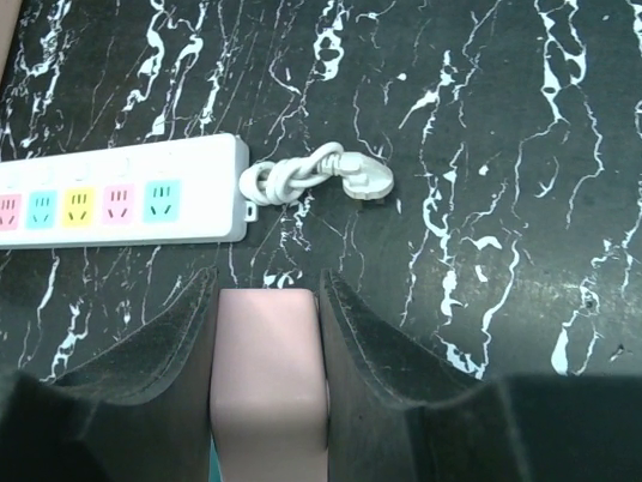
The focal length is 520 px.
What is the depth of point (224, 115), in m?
0.430
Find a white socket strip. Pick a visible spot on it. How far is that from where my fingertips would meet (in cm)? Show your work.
Where the fingertips would meet: pixel (272, 280), depth ≈ 14.9 cm
White socket strip: pixel (141, 193), depth ≈ 41.0 cm
Ahead = object depth - fingertip depth = 41.0 - 14.9 = 26.1 cm
Right of the fingertips ≈ -10.6 cm
Down from the fingertips ≈ -3.5 cm
Total distance = √(ahead² + right² + down²) = √(26.1² + (-10.6)² + (-3.5)²) = 28.4 cm
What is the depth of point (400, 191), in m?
0.361
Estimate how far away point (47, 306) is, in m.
0.465
